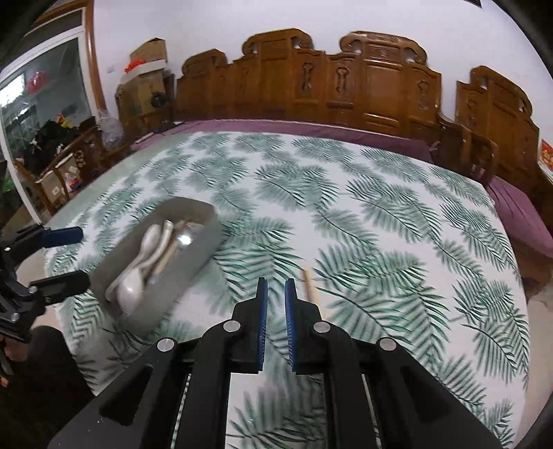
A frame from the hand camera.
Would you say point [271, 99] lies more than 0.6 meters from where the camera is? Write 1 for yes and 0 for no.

1

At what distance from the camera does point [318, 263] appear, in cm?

About 27.8 centimeters.

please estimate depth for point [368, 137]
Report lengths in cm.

About 94.3 centimeters.

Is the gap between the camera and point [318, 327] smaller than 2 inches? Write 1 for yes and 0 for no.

0

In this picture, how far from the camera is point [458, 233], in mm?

About 285 millimeters.

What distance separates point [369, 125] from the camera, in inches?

About 40.1 inches.

